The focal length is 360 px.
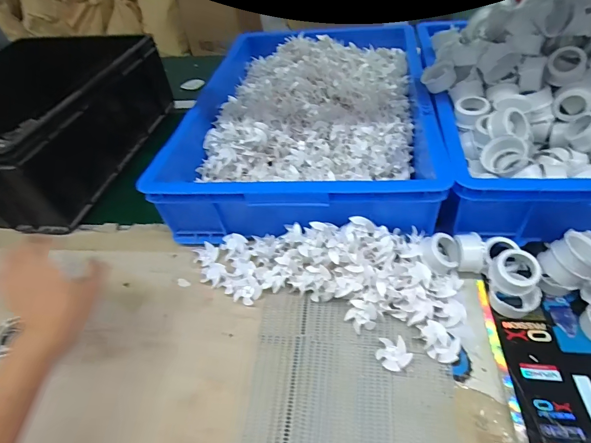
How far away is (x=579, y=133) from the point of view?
49.2 cm

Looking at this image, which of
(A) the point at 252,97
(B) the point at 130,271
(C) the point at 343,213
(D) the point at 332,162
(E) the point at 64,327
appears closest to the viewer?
(E) the point at 64,327

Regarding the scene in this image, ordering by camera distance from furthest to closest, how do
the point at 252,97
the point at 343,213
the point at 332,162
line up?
1. the point at 252,97
2. the point at 332,162
3. the point at 343,213

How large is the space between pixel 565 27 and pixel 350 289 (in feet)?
1.66

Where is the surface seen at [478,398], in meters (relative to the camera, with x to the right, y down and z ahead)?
(0.195, 0.187, 0.366)

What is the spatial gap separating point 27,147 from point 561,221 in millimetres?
776

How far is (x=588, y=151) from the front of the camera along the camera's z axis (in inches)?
19.77

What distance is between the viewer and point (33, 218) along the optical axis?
24.70 inches

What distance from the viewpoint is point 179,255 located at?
1.851 feet

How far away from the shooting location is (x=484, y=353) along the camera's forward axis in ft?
1.30

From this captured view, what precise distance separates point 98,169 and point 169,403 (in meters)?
0.46

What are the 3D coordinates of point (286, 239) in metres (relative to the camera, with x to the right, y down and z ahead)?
(-0.012, 0.026, 0.510)

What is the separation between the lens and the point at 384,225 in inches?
19.47

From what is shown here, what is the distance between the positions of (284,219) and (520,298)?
331 millimetres

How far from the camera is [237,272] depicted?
1.677 ft

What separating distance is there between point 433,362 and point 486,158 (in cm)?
27.7

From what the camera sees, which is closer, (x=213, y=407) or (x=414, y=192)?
(x=213, y=407)

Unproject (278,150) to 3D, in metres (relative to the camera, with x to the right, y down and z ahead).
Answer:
(-0.031, -0.131, 0.657)

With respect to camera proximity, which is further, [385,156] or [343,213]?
[385,156]

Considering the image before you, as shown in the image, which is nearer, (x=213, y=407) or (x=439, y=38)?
(x=213, y=407)

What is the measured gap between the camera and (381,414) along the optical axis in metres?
0.37

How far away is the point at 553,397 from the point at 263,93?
64.8 centimetres

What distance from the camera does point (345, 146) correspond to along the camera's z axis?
0.62m
